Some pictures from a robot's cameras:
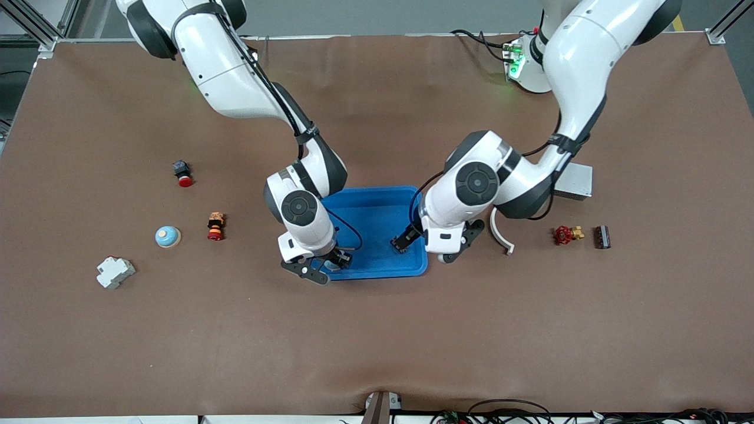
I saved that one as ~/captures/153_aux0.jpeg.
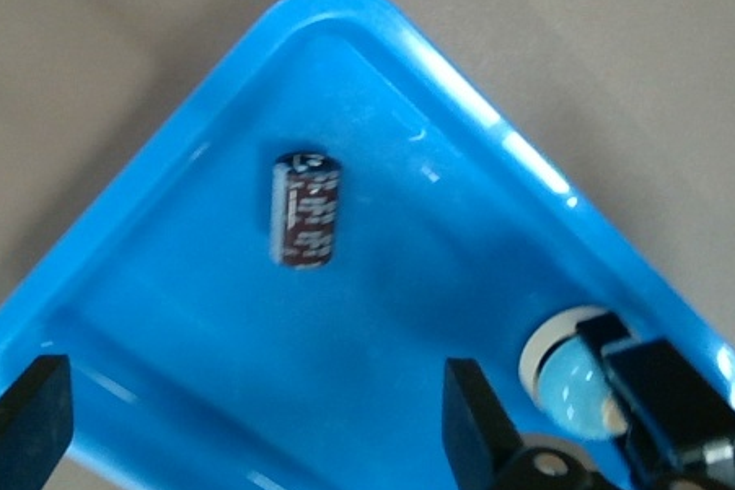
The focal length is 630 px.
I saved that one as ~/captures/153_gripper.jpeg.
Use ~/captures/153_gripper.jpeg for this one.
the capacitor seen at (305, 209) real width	3 cm
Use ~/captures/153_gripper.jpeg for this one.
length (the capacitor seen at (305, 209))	5 cm
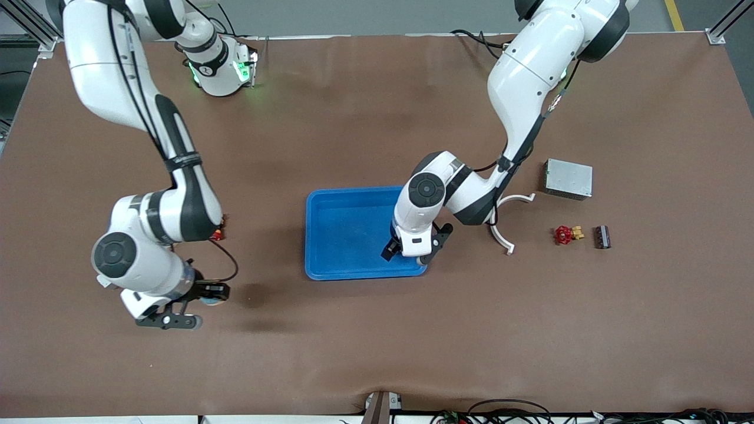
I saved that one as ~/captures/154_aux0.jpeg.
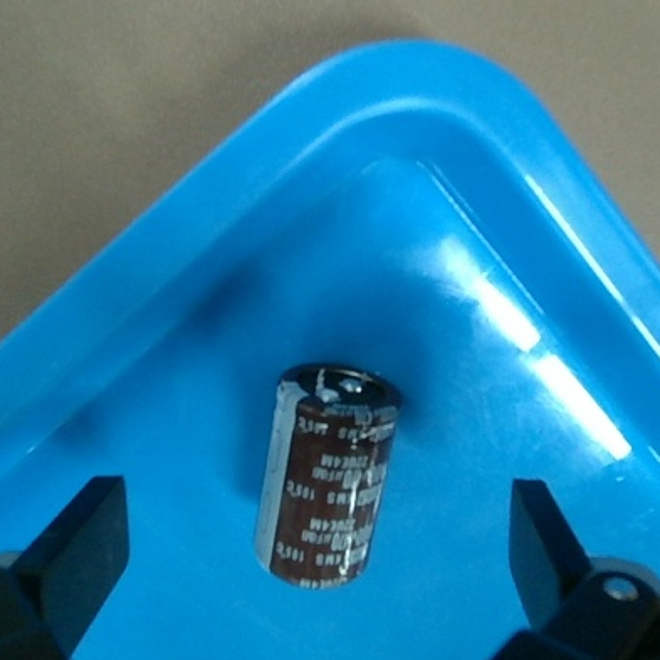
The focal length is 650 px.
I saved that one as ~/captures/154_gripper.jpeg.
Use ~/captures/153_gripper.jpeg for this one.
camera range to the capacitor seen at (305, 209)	27 cm
